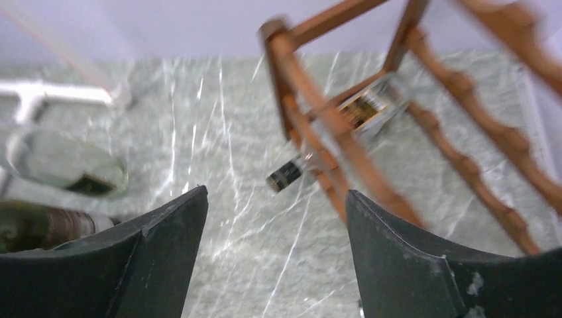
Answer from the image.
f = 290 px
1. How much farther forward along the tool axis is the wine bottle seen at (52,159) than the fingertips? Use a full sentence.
To be level with the wine bottle seen at (52,159), the gripper must still advance 155 millimeters.
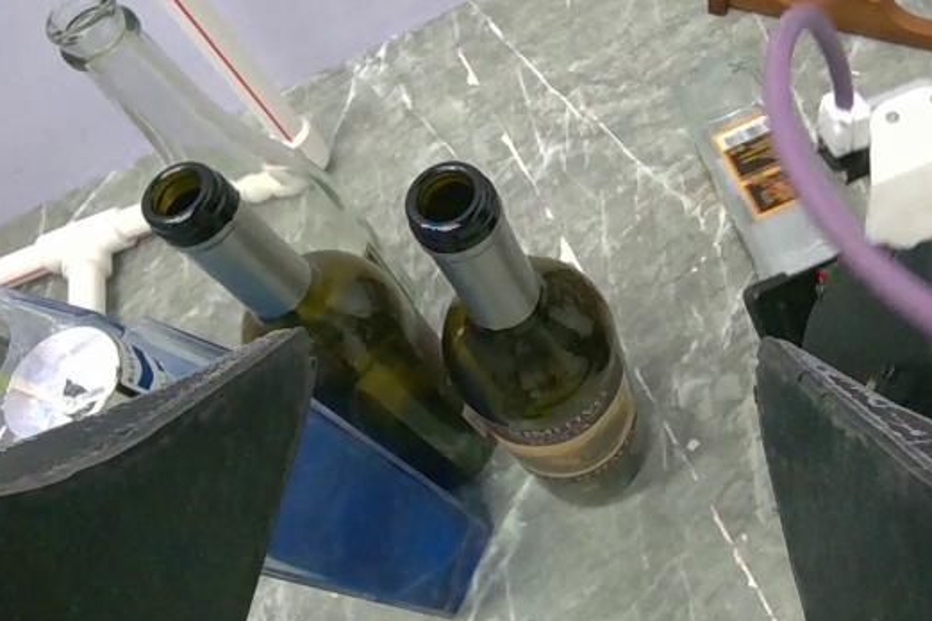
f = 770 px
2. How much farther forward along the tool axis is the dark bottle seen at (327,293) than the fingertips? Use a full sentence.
To be level with the dark bottle seen at (327,293), the gripper must still advance 110 millimeters.
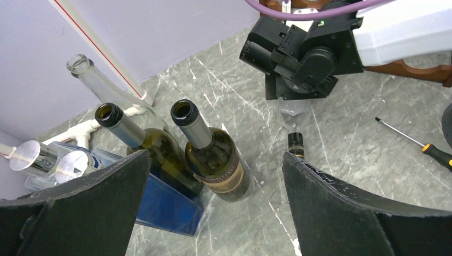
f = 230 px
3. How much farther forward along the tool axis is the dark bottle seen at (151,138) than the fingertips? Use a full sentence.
To be level with the dark bottle seen at (151,138), the gripper must still advance 114 millimeters.
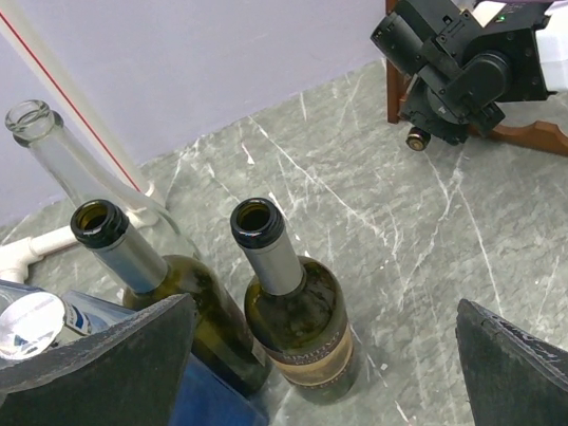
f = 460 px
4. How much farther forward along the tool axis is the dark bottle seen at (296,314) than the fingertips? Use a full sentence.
To be level with the dark bottle seen at (296,314), the gripper must still advance 87 millimeters.
